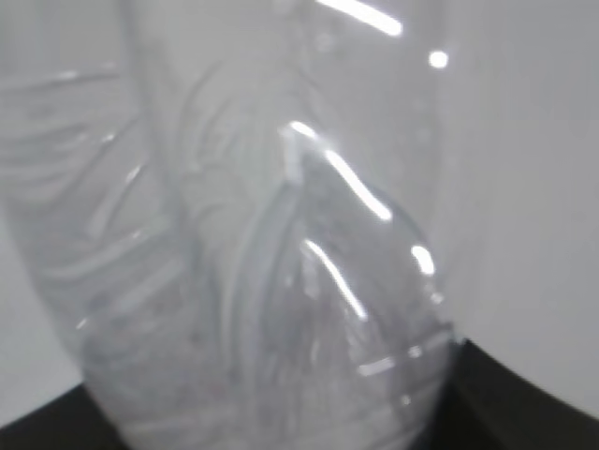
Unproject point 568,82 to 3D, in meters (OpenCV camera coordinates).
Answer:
(0.181, -0.086, 0.314)

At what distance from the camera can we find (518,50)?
0.33 metres

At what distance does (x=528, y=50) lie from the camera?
0.33 metres

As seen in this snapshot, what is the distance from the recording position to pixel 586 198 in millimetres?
292

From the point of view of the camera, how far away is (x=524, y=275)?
0.29 m

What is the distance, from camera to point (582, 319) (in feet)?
0.91

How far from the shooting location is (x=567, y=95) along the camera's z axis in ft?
1.02

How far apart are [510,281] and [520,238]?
0.03 meters

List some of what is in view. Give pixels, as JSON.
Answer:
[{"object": "clear ribbed bottle", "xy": [263, 282]}]

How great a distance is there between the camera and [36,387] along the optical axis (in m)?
0.31

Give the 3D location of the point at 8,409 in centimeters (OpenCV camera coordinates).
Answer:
(-19.5, 13.3, 30.7)

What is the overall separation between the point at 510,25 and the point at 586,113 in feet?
0.28

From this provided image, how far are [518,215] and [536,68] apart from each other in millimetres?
106

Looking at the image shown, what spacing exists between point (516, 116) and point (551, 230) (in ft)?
0.27

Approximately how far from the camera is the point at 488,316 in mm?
294
